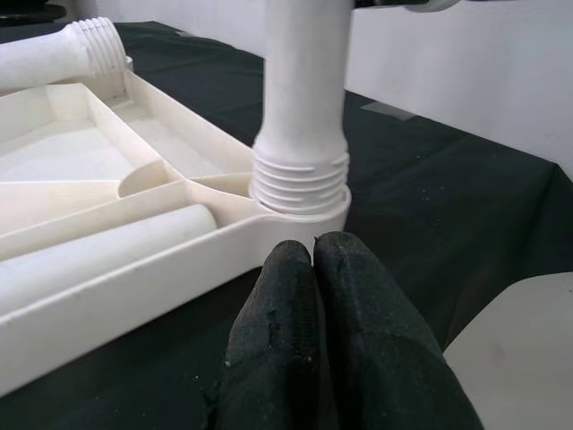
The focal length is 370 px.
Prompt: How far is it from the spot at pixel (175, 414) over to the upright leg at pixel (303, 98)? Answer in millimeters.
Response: 156 millimetres

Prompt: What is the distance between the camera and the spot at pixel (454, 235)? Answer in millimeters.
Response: 281 millimetres

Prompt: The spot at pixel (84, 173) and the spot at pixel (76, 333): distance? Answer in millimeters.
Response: 185 millimetres

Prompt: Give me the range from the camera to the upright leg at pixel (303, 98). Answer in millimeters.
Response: 179 millimetres

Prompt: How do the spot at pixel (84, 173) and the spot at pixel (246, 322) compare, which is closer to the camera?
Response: The spot at pixel (246, 322)

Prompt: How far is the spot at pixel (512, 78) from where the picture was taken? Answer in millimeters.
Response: 366 millimetres

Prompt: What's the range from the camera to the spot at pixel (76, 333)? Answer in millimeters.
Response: 164 millimetres

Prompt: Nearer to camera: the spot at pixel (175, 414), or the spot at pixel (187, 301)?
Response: The spot at pixel (175, 414)

